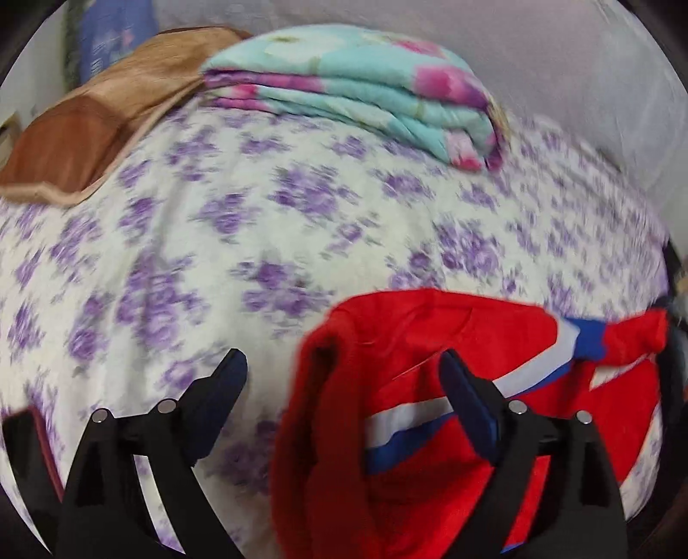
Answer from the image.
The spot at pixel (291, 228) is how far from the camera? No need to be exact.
18 cm

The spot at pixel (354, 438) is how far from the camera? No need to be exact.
11 cm

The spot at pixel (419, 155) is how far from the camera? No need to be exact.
29 cm

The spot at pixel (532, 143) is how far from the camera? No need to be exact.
47 cm

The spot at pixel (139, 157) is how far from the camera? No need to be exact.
20 cm

